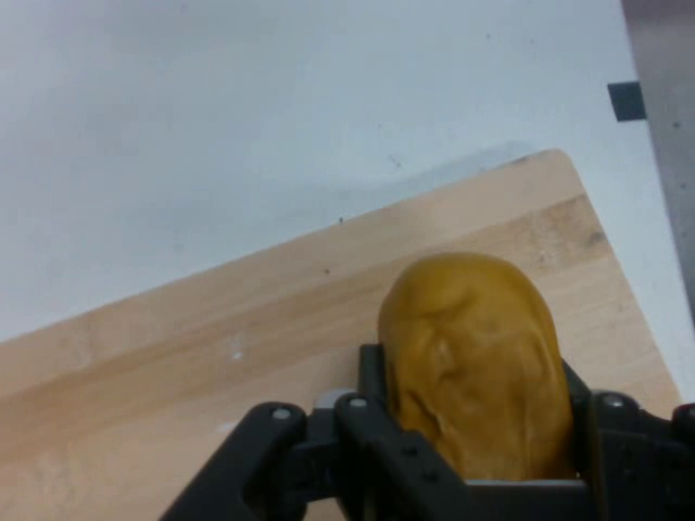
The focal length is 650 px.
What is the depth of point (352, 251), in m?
0.257
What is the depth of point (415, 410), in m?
0.145
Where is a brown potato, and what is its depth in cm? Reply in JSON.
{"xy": [476, 365], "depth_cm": 14.5}
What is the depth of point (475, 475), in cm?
13.6
